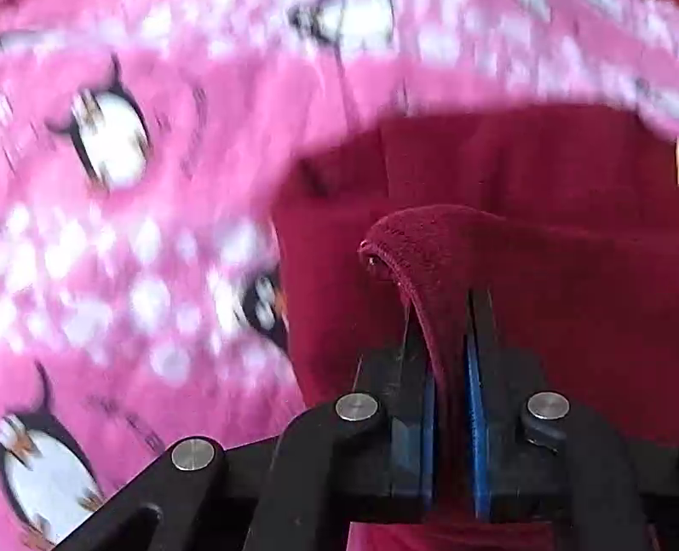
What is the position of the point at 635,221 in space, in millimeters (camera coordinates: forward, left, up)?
(187, -118, 19)

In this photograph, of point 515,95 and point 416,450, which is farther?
point 515,95

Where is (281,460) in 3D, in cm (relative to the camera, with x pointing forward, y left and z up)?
(7.3, 0.9, -2.7)

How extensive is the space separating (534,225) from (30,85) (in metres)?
0.221

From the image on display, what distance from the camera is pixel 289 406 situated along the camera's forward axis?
0.571 feet

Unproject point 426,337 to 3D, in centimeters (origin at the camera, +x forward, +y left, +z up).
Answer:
(10.3, -1.7, -1.2)

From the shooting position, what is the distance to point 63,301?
0.178 m

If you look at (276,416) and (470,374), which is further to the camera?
(276,416)

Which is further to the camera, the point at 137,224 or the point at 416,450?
the point at 137,224

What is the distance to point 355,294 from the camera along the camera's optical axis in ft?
0.506

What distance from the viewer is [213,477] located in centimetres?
7.2

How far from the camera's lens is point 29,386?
6.04 inches

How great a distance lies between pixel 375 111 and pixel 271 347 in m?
0.094

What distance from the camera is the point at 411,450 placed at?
0.077 meters

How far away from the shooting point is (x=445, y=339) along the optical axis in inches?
4.22

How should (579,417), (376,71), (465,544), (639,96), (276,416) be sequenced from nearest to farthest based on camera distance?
1. (579,417)
2. (465,544)
3. (276,416)
4. (376,71)
5. (639,96)

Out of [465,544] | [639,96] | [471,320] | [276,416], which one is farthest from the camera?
[639,96]

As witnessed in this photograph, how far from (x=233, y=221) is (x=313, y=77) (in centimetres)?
6.5

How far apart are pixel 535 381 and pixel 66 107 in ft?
0.667

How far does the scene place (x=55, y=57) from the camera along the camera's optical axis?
0.201 meters

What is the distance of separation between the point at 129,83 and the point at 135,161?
1.34 inches

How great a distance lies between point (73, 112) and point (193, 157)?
0.062 m

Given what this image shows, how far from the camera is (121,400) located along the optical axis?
0.159m
